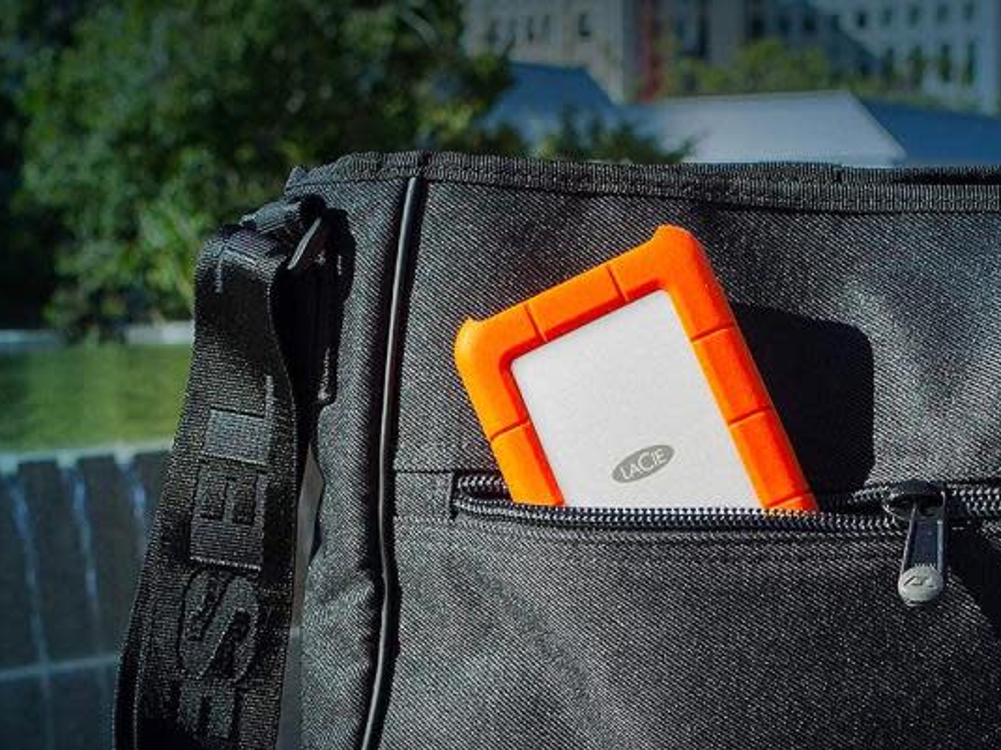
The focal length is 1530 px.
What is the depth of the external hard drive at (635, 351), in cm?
81.9
